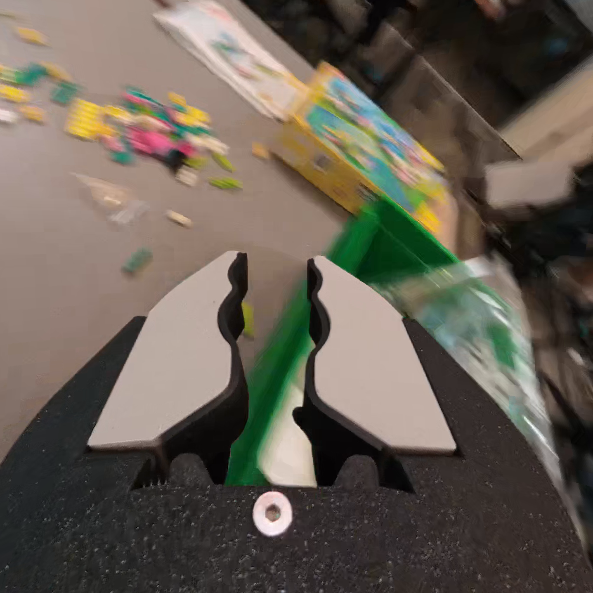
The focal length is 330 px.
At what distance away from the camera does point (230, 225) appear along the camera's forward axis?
0.37m

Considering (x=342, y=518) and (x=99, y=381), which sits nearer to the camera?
(x=342, y=518)

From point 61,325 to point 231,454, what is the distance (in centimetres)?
16.6

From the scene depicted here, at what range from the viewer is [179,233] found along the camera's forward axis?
1.081ft

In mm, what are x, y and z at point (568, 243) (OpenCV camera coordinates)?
(1639, -330, 2147)

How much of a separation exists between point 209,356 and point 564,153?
15.242 feet

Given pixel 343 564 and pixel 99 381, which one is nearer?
pixel 343 564

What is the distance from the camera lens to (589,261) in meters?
2.96

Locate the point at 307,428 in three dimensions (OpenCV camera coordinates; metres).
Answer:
(0.002, 0.031, 0.079)

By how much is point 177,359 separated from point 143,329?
0.02 metres

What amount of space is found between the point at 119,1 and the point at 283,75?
0.808ft

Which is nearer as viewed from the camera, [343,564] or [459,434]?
[343,564]

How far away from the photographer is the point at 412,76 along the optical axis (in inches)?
116.94

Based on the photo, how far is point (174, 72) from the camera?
409 millimetres

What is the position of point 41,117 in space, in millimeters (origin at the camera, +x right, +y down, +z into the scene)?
(-244, -169, 292)

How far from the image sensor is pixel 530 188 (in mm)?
2325

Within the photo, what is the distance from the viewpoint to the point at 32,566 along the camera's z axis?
4.3cm

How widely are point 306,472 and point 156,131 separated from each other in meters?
0.36

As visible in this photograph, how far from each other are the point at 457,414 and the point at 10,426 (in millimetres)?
269

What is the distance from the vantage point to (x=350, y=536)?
49mm

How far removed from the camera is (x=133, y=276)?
289mm
